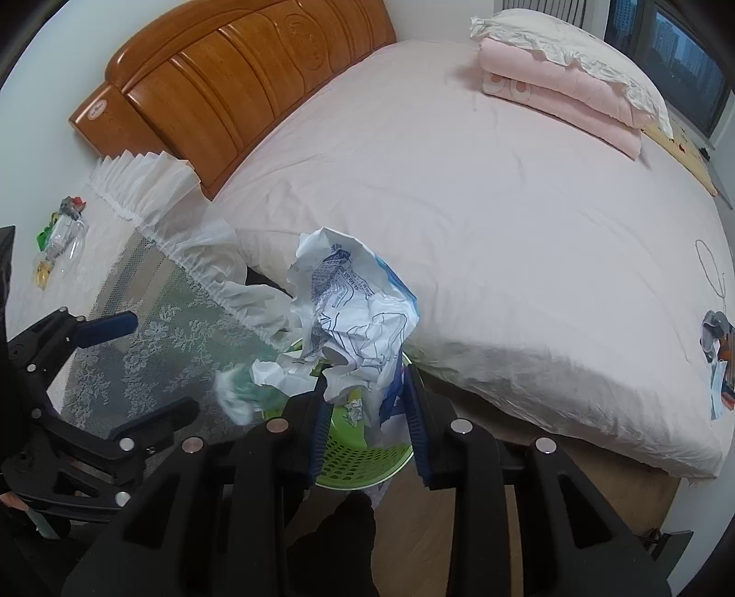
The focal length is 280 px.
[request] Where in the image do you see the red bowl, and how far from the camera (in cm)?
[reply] I don't see a red bowl.
[request] pixel (306, 368) or pixel (330, 203) nearer to camera
[reply] Pixel (306, 368)
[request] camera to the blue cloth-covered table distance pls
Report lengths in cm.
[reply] I don't see the blue cloth-covered table anywhere in the frame.
[request] Any basket in view?
[reply] Yes
